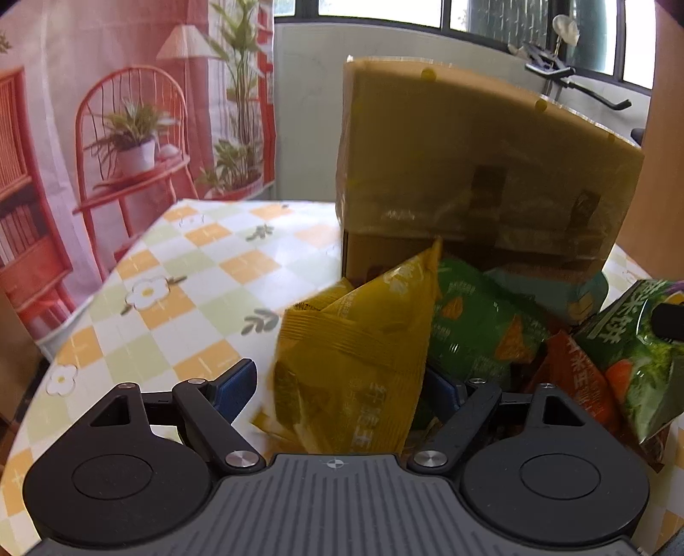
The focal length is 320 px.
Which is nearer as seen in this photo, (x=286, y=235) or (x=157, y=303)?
(x=157, y=303)

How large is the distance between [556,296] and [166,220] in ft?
1.521

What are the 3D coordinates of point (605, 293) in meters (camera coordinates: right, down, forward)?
(0.178, 0.003, 0.157)

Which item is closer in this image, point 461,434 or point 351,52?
point 461,434

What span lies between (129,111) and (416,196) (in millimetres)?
792

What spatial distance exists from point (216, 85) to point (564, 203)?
1.017m

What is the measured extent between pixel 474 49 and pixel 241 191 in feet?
4.183

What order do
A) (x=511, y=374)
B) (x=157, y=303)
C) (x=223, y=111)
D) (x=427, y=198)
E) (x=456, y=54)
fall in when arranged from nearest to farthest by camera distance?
(x=511, y=374) < (x=427, y=198) < (x=157, y=303) < (x=223, y=111) < (x=456, y=54)

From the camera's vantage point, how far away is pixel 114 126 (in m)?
0.562

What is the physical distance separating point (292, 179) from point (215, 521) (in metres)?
1.514

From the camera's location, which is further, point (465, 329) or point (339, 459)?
point (465, 329)

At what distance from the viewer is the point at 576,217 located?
0.205 meters

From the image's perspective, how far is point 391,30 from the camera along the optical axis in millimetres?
1054

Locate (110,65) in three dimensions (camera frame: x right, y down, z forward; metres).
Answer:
(-0.547, -0.535, 0.466)

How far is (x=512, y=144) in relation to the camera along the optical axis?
17.6 cm

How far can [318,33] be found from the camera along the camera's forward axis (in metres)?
1.035

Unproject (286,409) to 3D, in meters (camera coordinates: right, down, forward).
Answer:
(-0.021, 0.050, 0.124)

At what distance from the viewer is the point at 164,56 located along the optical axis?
1.950 ft

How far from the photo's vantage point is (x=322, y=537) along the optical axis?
0.039 meters

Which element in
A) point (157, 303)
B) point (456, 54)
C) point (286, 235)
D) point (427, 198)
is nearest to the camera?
point (427, 198)

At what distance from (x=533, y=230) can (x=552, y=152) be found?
6.4 centimetres

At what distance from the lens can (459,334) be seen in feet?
0.554

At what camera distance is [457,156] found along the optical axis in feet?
0.611
